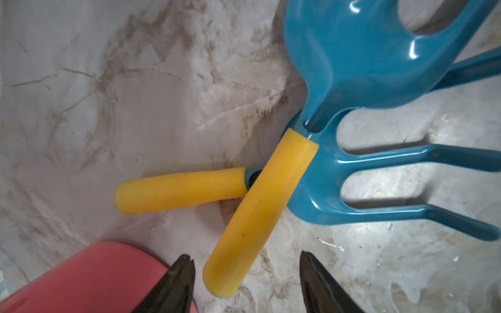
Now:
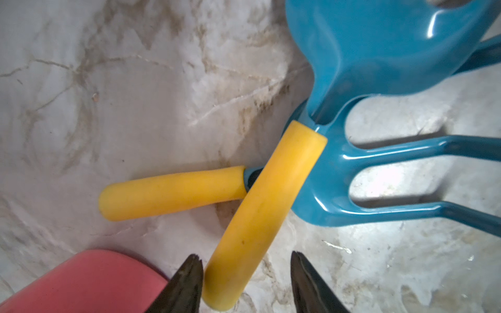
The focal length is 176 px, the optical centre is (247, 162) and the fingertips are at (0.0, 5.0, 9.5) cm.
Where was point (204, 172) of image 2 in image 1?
[209, 172]
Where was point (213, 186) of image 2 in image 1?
[217, 184]
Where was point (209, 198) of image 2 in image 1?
[213, 195]
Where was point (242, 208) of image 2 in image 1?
[243, 205]
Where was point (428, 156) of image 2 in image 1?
[412, 162]
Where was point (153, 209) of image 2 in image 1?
[163, 204]
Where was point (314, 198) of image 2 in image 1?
[309, 199]
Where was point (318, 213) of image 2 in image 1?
[313, 212]
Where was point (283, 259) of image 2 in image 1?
[280, 255]
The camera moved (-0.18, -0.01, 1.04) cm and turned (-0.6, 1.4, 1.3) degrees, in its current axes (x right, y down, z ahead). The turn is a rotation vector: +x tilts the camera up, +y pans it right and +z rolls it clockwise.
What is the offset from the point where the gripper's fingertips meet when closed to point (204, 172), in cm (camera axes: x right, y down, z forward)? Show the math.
Same point in image 1: (209, 172)
Lens distortion: small
Corrected for the turn = (209, 172) rotated by (0.6, -1.4, -1.3) degrees = (205, 171)
Disparity in x = 205 - 204 = 1 px, too small to triangulate
Depth by eye ~ 10.3 cm
Right of the camera = (x - centre x) * depth / focal length = (204 - 247) * 10.3 / 176 = -2.5 cm
Down from the camera = (y - centre y) * depth / focal length = (172 - 162) * 10.3 / 176 = 0.6 cm
From the fingertips = (right, down, depth) - fingertips = (-2.5, 0.6, 10.3) - (0.0, 5.0, 9.5) = (-2.5, -4.4, 0.8) cm
Is that point where the fingertips would close? no
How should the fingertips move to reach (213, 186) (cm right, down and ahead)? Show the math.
Same point in image 1: (217, 184)
Lens distortion: small
Corrected for the turn = (217, 184) rotated by (0.6, -1.4, -1.3) degrees = (213, 183)
Disparity in y = 183 - 186 = -3 px, too small to triangulate
Depth by eye ~ 9.8 cm
Right of the camera = (x - centre x) * depth / focal length = (213 - 247) * 9.8 / 176 = -1.9 cm
Down from the camera = (y - centre y) * depth / focal length = (186 - 162) * 9.8 / 176 = 1.3 cm
From the fingertips = (right, down, depth) - fingertips = (-1.9, 1.3, 9.8) - (0.0, 5.0, 9.5) = (-1.9, -3.7, 0.3) cm
Is that point where the fingertips would close? no
